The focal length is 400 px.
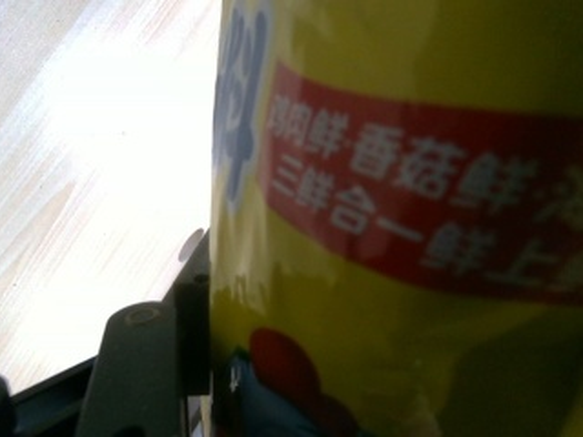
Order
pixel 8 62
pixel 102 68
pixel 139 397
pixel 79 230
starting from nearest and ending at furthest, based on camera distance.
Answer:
pixel 139 397, pixel 8 62, pixel 102 68, pixel 79 230

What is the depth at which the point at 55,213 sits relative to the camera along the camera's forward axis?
0.260m

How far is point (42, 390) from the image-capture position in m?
0.078

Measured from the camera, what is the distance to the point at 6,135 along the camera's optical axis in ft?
0.637

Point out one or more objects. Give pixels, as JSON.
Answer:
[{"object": "pouch", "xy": [467, 219]}]

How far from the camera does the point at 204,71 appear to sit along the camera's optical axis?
0.323m

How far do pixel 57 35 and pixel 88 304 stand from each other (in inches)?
10.18

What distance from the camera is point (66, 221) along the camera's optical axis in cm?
27.5

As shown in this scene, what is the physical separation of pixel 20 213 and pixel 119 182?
3.19 inches

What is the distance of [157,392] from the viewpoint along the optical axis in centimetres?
6.4

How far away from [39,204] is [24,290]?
7.3 cm

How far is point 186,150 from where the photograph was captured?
1.226 feet

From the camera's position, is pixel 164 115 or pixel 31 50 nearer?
pixel 31 50

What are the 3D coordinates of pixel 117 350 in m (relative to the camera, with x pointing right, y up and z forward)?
(-0.032, -0.024, 0.073)

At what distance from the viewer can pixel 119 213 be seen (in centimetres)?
33.1

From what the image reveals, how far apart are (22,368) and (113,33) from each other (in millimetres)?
279

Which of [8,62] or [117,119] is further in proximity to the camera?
[117,119]

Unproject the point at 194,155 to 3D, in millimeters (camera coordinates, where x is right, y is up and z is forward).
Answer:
(-95, 62, 393)
